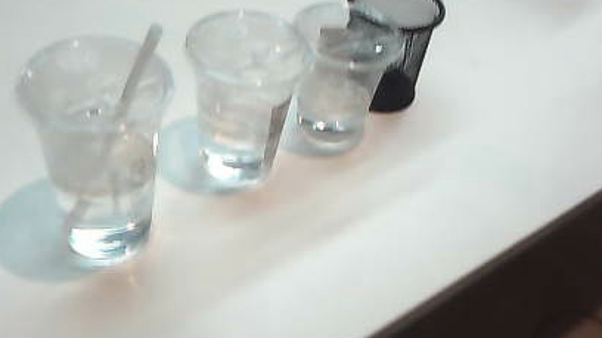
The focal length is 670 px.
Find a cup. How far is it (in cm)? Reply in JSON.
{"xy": [99, 148], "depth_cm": 41.1}
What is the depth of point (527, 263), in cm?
147.4
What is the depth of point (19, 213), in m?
0.53
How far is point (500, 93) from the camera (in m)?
0.71
